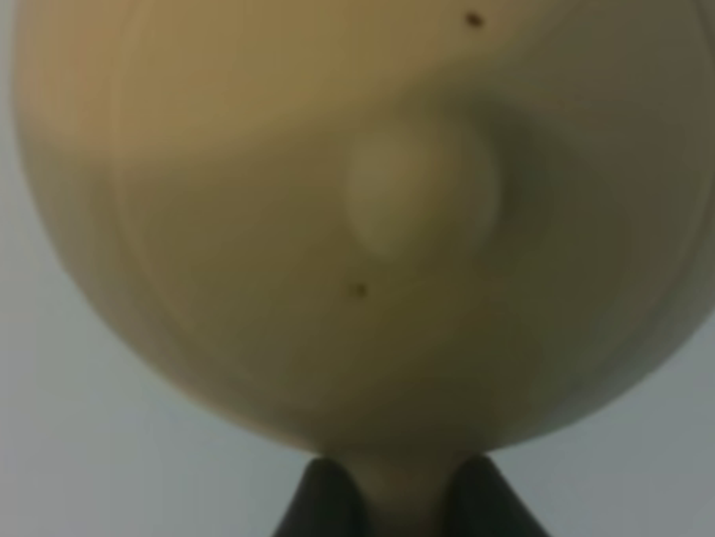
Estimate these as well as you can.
distance from the teapot at pixel 406,152 to the surface at 475,68 is roughly 1.0 cm
The camera is separated from the surface at 490,136 by 8.9 cm.
From the look of it, the teapot at pixel 406,152 is 8.8 cm from the camera.
